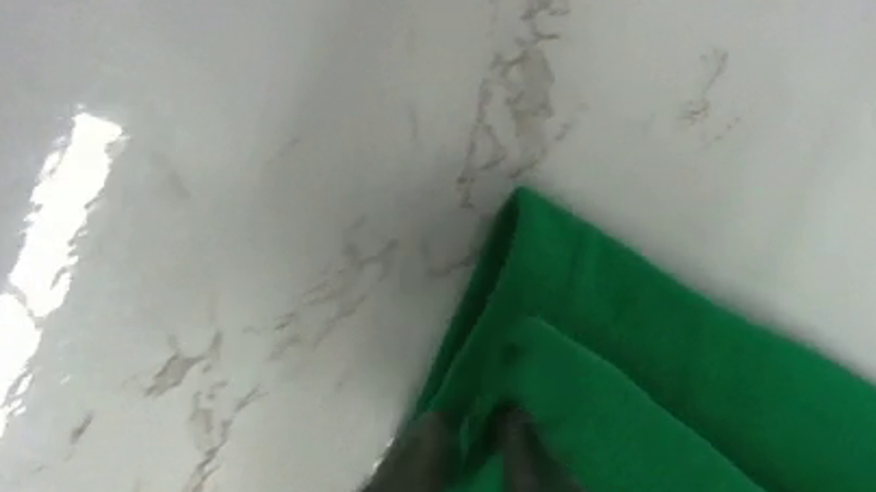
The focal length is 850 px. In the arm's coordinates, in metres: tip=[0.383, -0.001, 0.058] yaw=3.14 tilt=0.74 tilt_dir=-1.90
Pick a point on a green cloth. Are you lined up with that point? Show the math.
Green cloth: pixel (764, 467)
Going straight down, the gripper lands at: (415, 374)
Offset right in the image: about 0.092 m
Offset up in the image: about -0.032 m
Image right, in the arm's axes = (cos(yaw), sin(yaw)) = (cos(3.14), sin(3.14)) = (-1.000, 0.002)
Image up, in the arm's axes = (-sin(yaw), cos(yaw)) = (-0.002, -1.000)
Move = offset right * image right + offset up * image up = 0.092 * (-1.000, 0.002) + (-0.032) * (-0.002, -1.000) = (-0.092, 0.032) m
Goal = tip + move = (0.383, -0.001) + (-0.092, 0.032) = (0.291, 0.031) m
Length of the move = sqrt((-0.092)^2 + 0.032^2) = 0.097 m
Lined up (within 0.02 m)? 0.097 >= 0.02, so no
